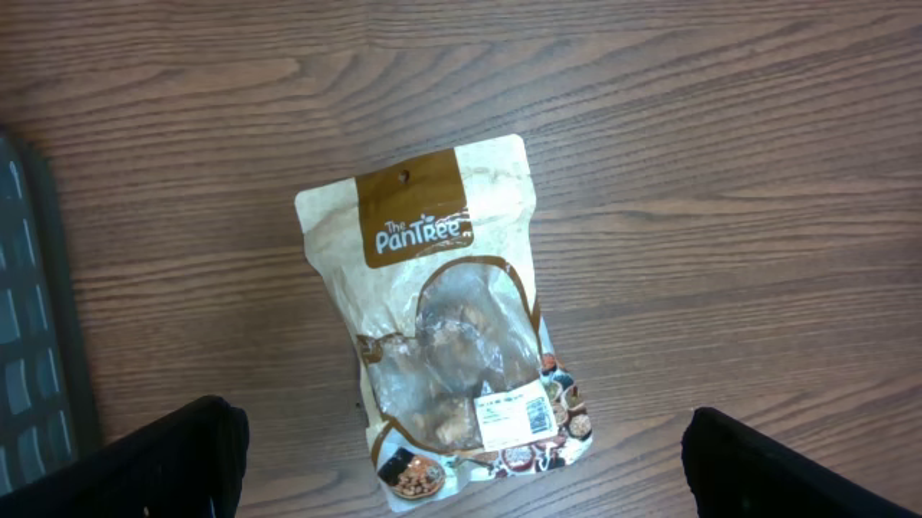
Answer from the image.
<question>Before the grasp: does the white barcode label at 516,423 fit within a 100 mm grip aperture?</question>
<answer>Yes</answer>
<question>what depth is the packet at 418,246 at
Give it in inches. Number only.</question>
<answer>11.4</answer>
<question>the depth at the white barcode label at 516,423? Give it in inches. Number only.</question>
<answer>11.9</answer>
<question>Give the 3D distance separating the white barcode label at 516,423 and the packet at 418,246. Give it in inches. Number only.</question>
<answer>5.1</answer>
